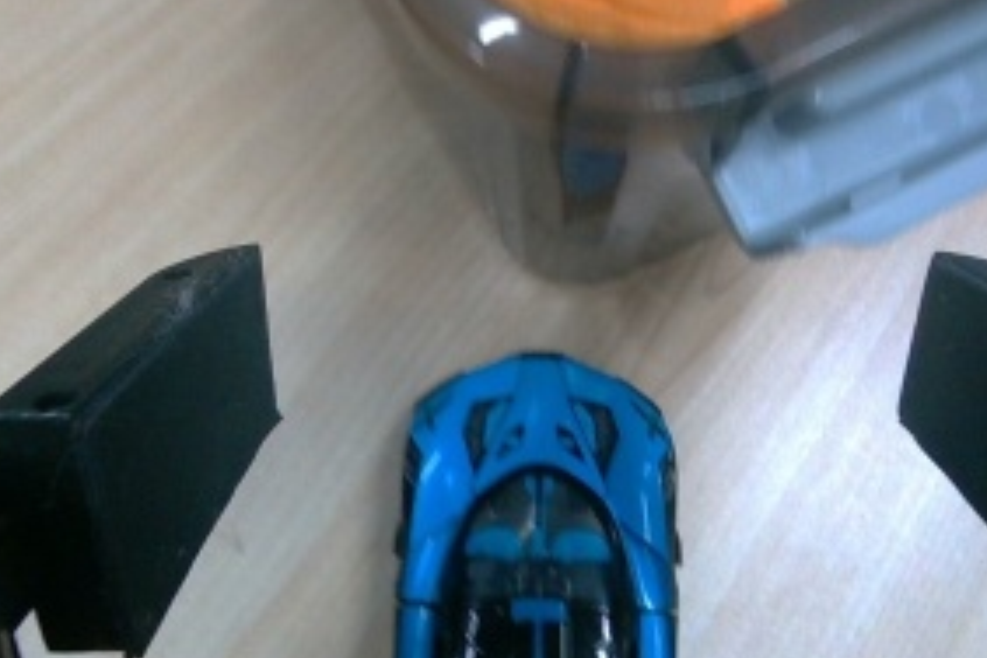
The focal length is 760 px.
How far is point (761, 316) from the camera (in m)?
0.222
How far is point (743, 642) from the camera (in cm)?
19.0
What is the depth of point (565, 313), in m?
0.222
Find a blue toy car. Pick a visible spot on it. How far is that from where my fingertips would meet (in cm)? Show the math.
Where the fingertips would meet: pixel (582, 313), depth ≈ 11.4 cm
Blue toy car: pixel (540, 551), depth ≈ 17.3 cm
Forward = object depth - fingertip depth = 17.3 - 11.4 = 5.9 cm
Right of the fingertips ≈ -0.4 cm
Down from the fingertips ≈ 5.8 cm
Distance = √(forward² + right² + down²) = √(5.9² + (-0.4)² + 5.8²) = 8.3 cm
